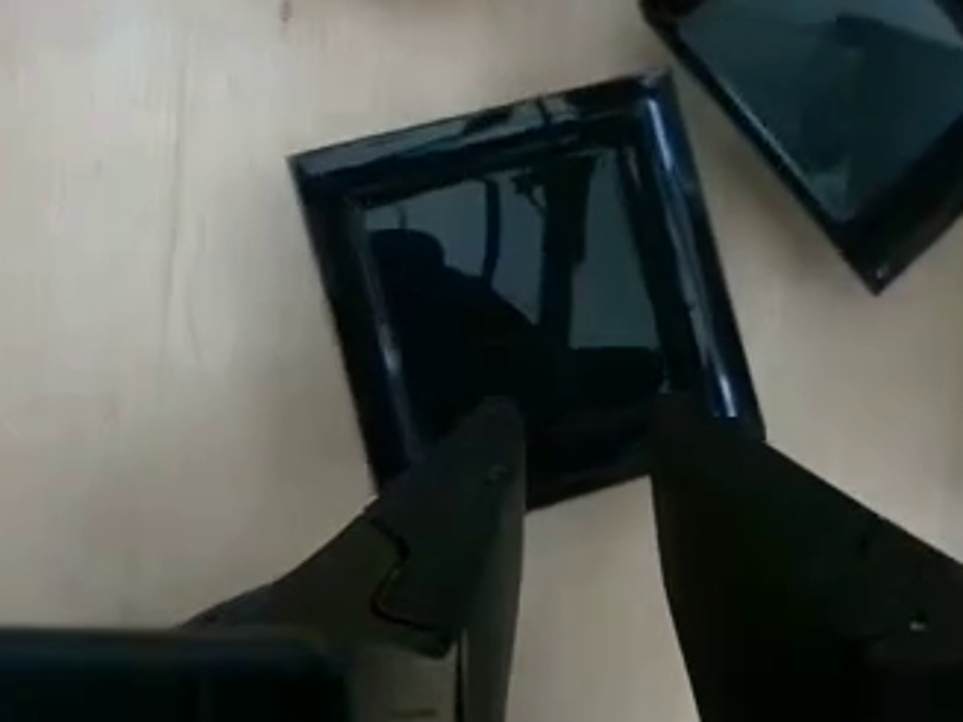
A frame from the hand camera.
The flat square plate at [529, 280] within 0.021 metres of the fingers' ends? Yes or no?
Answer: No.
